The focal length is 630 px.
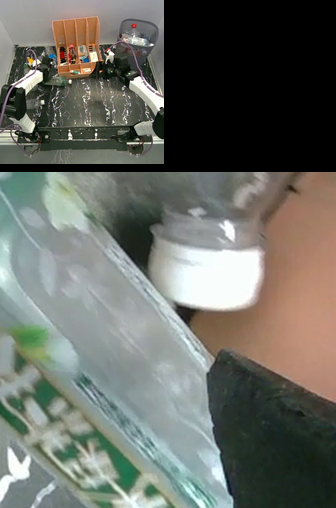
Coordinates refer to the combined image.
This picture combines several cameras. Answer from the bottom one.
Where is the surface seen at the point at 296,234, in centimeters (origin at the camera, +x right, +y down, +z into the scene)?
(4.0, -3.4, 21.3)

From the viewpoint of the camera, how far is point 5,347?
0.470 ft

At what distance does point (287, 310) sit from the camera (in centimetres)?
19.9

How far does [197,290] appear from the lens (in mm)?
185

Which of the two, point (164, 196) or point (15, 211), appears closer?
point (15, 211)

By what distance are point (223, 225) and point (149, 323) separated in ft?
0.126

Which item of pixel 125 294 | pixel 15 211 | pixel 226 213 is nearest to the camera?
pixel 15 211

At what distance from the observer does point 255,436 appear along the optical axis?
0.124 meters

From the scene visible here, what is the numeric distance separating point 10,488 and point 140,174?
121 mm

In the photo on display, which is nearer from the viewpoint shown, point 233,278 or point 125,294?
point 125,294

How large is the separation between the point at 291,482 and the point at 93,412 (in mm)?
62

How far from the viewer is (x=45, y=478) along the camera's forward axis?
9.16 inches

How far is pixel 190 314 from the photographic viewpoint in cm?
23.1

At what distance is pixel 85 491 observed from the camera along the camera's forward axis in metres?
0.176

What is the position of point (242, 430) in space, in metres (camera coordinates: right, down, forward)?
(0.014, 0.018, 0.131)

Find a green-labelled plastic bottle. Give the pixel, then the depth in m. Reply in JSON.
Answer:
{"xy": [34, 323], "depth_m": 0.141}

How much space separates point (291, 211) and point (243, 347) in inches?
2.01

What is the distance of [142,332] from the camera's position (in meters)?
0.162
